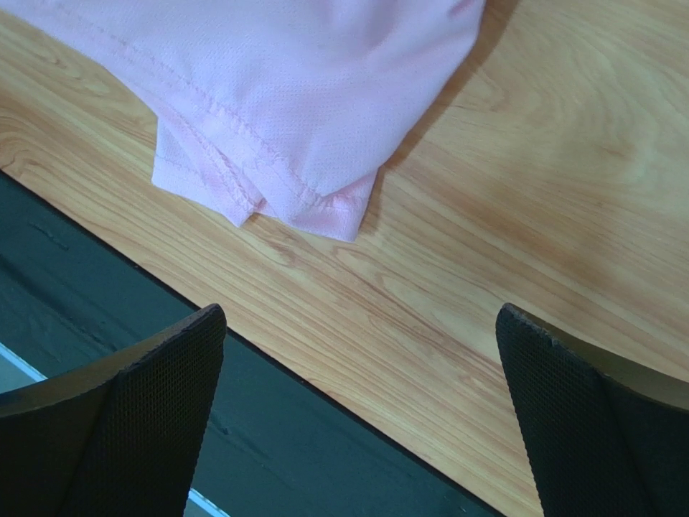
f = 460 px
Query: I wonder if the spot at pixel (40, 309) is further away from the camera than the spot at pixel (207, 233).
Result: Yes
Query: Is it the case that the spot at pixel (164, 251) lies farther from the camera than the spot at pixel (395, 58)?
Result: Yes
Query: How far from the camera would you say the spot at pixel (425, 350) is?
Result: Roughly 217 mm.
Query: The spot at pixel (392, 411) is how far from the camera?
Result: 233 mm, roughly.
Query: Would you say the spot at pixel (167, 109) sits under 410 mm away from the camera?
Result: Yes
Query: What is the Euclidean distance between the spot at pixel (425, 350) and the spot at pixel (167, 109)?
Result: Close to 166 mm.
